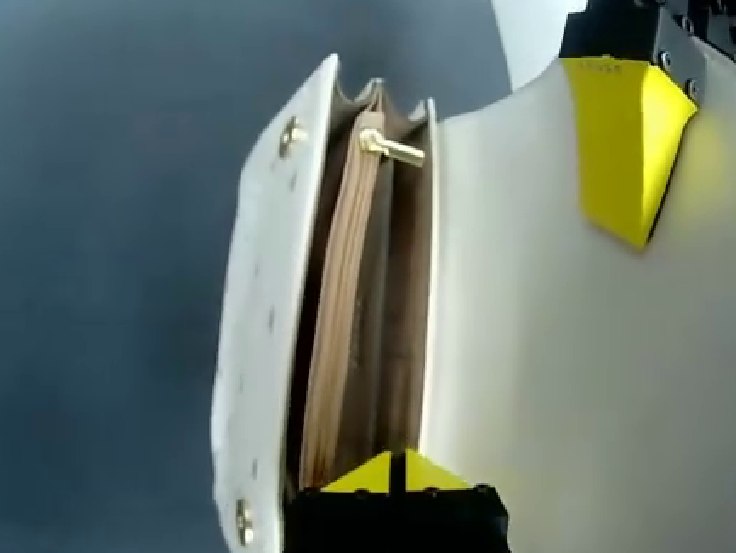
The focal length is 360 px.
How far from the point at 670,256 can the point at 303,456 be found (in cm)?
11.3

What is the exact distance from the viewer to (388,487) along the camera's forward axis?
0.257 ft

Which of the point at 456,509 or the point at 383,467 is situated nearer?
the point at 456,509

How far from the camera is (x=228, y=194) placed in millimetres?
213

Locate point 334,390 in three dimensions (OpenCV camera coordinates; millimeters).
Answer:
(-10, 32, 99)

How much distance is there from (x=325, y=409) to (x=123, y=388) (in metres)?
0.14

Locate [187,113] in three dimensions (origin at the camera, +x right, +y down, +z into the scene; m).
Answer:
(-0.125, -0.115, 0.208)

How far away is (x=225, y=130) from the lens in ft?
0.72

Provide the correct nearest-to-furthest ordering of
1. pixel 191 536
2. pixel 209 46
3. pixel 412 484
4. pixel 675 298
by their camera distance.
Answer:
pixel 675 298 → pixel 412 484 → pixel 191 536 → pixel 209 46

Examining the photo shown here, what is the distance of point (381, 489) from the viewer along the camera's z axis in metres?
0.08

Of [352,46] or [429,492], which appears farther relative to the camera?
[352,46]

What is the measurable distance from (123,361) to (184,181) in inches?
4.48

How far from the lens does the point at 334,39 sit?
27.7 cm

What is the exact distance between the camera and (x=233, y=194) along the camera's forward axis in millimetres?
215

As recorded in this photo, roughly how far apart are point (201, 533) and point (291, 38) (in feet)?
1.22

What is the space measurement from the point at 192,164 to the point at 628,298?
23.4 centimetres

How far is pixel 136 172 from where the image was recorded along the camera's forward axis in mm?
187

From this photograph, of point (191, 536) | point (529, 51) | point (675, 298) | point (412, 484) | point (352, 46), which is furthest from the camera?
point (529, 51)

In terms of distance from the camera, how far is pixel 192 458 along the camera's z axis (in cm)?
17.2

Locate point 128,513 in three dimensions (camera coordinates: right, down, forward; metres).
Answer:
(-0.147, 0.132, 0.143)

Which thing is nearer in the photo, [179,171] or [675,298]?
[675,298]

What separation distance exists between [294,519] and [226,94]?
25.9 centimetres

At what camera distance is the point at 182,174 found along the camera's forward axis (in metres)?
0.20
